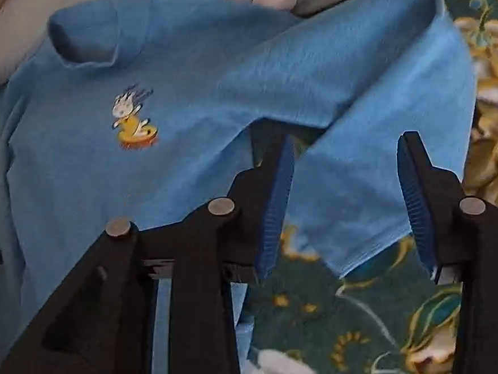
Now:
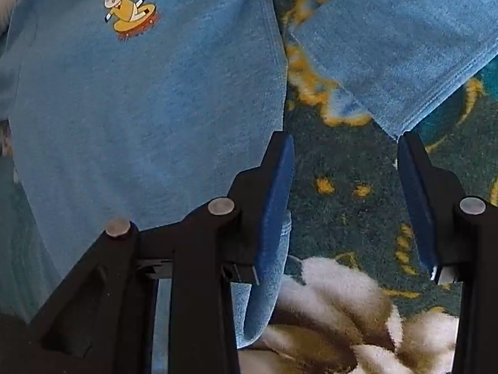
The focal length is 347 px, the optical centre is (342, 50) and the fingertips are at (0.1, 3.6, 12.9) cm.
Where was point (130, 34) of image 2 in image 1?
[131, 145]
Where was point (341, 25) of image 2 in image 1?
[305, 180]
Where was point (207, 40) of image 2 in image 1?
[196, 171]
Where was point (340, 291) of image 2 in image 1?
out of view
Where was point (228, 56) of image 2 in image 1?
[213, 190]
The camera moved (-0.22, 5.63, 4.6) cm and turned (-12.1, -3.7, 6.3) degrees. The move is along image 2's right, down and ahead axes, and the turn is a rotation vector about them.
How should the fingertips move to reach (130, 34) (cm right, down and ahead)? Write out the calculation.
Match in image 1: (131, 145)
Lens distortion: too large to triangulate
Depth by eye ≈ 22.3 cm
Right of the camera ≈ -15.8 cm
Down from the camera ≈ -1.2 cm
Offset = (right, down, depth) - fingertips = (-15.8, -1.2, 22.3) - (0.1, 3.6, 12.9) = (-15.9, -4.8, 9.4) cm
Between the fingers? no
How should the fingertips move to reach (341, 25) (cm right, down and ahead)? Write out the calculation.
Match in image 1: (305, 180)
Lens distortion: too large to triangulate
Depth by eye ≈ 19.4 cm
Right of the camera = (x - centre x) × depth / focal length = (341 - 342) × 19.4 / 347 = -0.1 cm
Down from the camera = (y - centre y) × depth / focal length = (25 - 50) × 19.4 / 347 = -1.4 cm
Offset = (right, down, depth) - fingertips = (-0.1, -1.4, 19.4) - (0.1, 3.6, 12.9) = (-0.2, -5.0, 6.5) cm
Between the fingers? no
